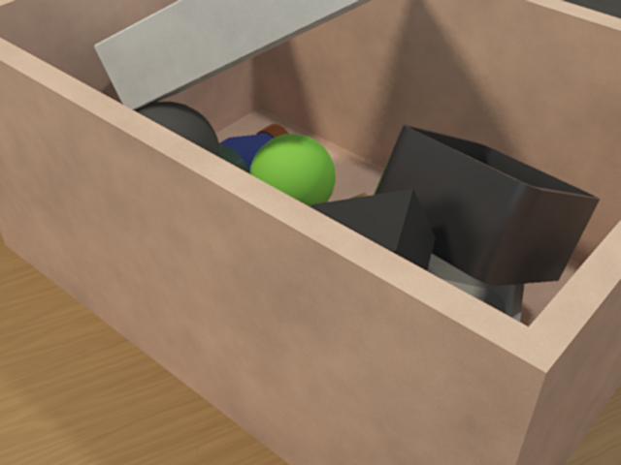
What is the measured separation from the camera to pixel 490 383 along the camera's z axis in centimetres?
26.9

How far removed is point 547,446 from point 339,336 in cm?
10.2

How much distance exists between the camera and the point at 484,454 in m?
0.293

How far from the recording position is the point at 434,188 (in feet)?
1.270

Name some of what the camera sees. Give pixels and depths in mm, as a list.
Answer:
- bin (489, 207): 368 mm

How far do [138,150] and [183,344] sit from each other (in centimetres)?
12.5

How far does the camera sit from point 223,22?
44.0 centimetres

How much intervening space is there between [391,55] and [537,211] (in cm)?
22.0

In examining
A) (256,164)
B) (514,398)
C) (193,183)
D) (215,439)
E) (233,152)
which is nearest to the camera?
(514,398)

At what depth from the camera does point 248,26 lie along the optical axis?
1.436ft

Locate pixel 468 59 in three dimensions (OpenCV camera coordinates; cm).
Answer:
(10.4, -11.4, 50.7)

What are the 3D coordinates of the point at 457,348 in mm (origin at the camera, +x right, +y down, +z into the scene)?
(52, 41, 272)

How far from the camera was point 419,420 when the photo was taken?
310 mm

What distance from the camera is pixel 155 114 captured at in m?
0.464

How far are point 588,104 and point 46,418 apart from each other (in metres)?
0.367

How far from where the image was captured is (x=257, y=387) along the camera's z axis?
0.392 meters

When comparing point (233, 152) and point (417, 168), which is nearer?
point (417, 168)

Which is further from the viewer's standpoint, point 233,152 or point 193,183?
point 233,152
